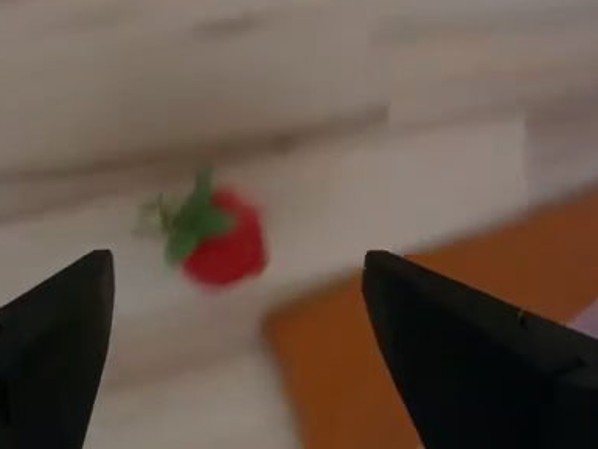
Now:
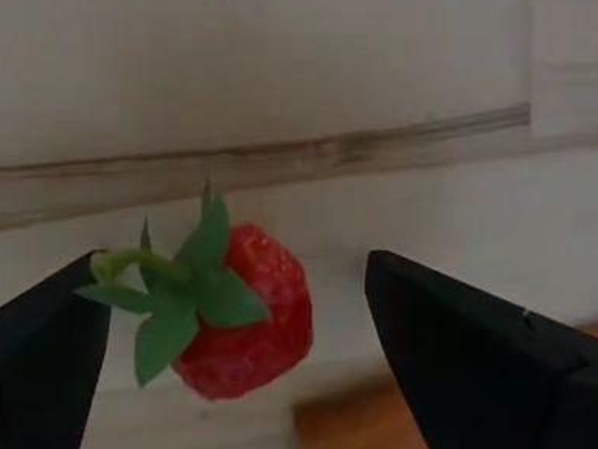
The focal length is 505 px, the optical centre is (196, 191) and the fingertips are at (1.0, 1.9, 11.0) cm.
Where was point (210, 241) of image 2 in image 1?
[203, 196]
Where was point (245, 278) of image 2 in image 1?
[225, 212]
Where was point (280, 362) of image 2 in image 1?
[249, 266]
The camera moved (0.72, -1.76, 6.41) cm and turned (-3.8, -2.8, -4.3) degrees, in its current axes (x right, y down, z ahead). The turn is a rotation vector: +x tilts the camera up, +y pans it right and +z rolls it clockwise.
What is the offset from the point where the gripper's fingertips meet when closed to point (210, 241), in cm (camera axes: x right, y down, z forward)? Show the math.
Same point in image 1: (203, 196)
Lens distortion: small
Corrected for the turn = (203, 196) rotated by (3.8, 2.8, 4.3) degrees = (229, 164)
Parallax in y = 164 - 241 = -77 px
Pixels from centre = 164 - 191 = -27 px
Depth = (focal length * move down - pixels from centre * move ahead) / parallax = (505 * (-1.76) - (-27) * 6.41) / (-77) = (-888.8 - (-173.07)) / (-77) = -715.73 / (-77) = 9.3 cm
Right of the camera = (x - centre x) * depth / focal length = (210 - 196) * 9.3 / 505 = 0.3 cm
Down from the camera = (y - centre y) * depth / focal length = (241 - 191) * 9.3 / 505 = 0.9 cm
Offset = (right, down, depth) - fingertips = (0.3, 0.9, 9.3) - (1.0, 1.9, 11.0) = (-0.7, -1.0, -1.7) cm
Between the fingers? maybe
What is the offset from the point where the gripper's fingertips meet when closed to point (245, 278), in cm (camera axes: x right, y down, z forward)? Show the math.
Same point in image 1: (225, 212)
Lens distortion: small
Corrected for the turn = (225, 212) rotated by (3.8, 2.8, 4.3) degrees = (249, 182)
Parallax in y = 182 - 278 = -96 px
Pixels from centre = 182 - 191 = -9 px
Depth = (focal length * move down - pixels from centre * move ahead) / parallax = (505 * (-1.76) - (-9) * 6.41) / (-96) = (-888.8 - (-57.69)) / (-96) = -831.11 / (-96) = 8.7 cm
Right of the camera = (x - centre x) * depth / focal length = (245 - 196) * 8.7 / 505 = 0.8 cm
Down from the camera = (y - centre y) * depth / focal length = (278 - 191) * 8.7 / 505 = 1.5 cm
Offset = (right, down, depth) - fingertips = (0.8, 1.5, 8.7) - (1.0, 1.9, 11.0) = (-0.2, -0.4, -2.3) cm
Between the fingers? maybe
